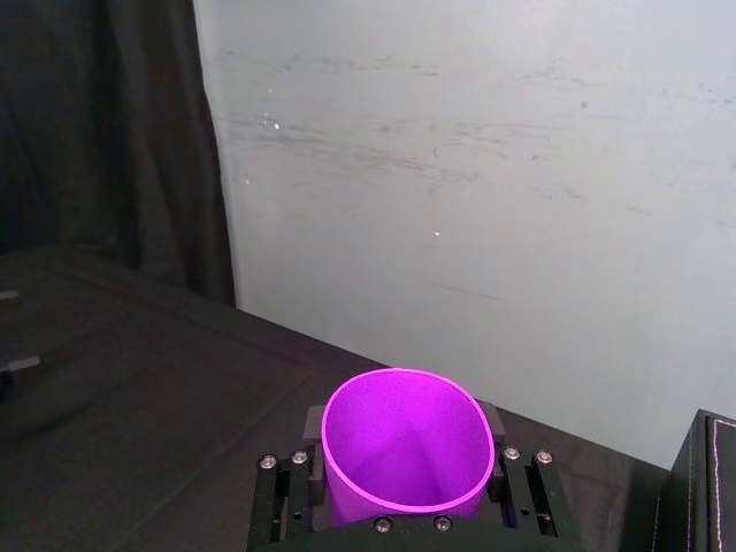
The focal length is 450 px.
Operator: By what amount is the spot at (627, 299) deeper than the spot at (572, 501), in inches? A rough figure will do. Just the number.
Robot: 11
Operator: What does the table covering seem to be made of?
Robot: Dark fabric.
Operator: Straight-line distance, the spot at (138, 495) to the purple cup seen at (406, 449), in inches? A rough figure will do. Just the number.
Robot: 10
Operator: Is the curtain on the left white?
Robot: No, it's black.
Operator: Work out how far the spot at (359, 393) is from the camera's viewpoint. I need it in inches. A rough figure will do. Just the number.
Robot: 7
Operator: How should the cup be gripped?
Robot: Hold it gently by its sides, so that it isn't squashed, and keep it upright.
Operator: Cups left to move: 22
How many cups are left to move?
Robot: There are 22 cups left to move.
Operator: Which is closer to the camera if you compare the spot at (138, 495) and the purple cup seen at (406, 449)?
Robot: purple cup seen at (406, 449)
